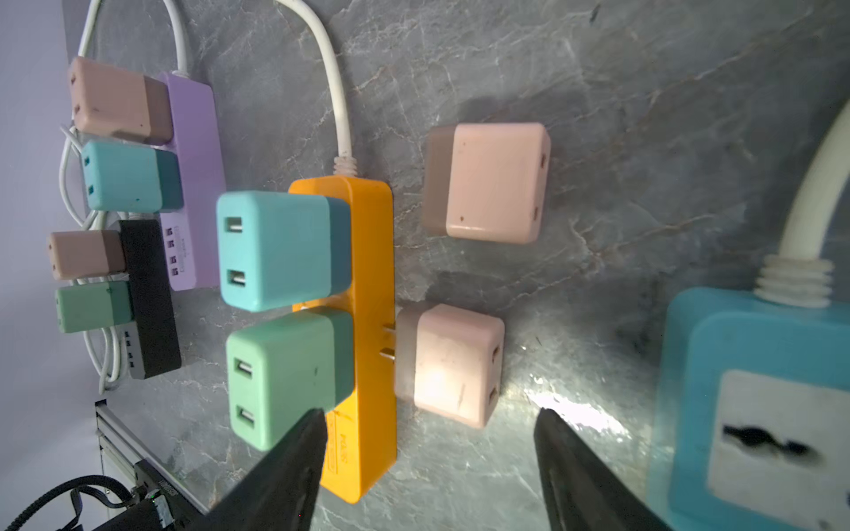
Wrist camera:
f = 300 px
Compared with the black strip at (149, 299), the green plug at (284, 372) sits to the right in the photo.
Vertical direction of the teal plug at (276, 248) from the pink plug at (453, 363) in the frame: up
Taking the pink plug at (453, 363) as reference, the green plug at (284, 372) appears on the left side in the photo.
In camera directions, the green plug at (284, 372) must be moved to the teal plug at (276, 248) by 0.1 cm left, 4.4 cm up and 0.5 cm back.
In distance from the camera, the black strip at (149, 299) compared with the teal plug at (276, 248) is farther.
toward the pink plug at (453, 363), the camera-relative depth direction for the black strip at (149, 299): closer
